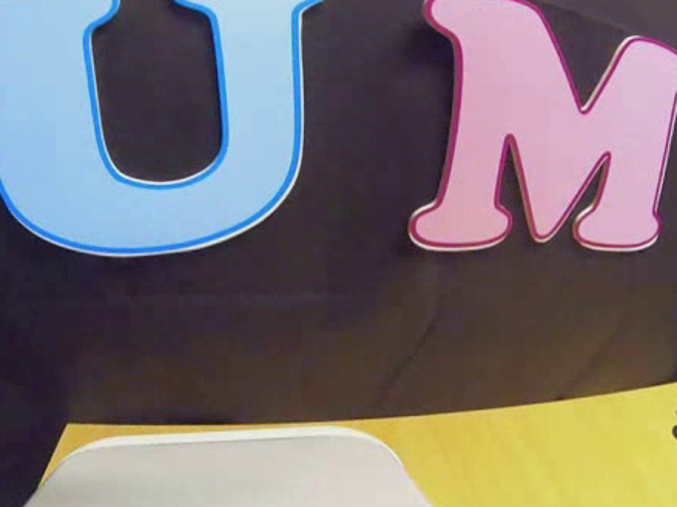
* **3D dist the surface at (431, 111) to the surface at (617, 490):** 598 millimetres
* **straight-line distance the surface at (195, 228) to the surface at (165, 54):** 185 millimetres
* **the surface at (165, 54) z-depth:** 368 millimetres
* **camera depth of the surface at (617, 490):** 540 millimetres
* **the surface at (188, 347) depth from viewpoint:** 533 millimetres
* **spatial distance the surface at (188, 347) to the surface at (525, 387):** 491 millimetres
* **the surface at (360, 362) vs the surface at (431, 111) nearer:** the surface at (431, 111)
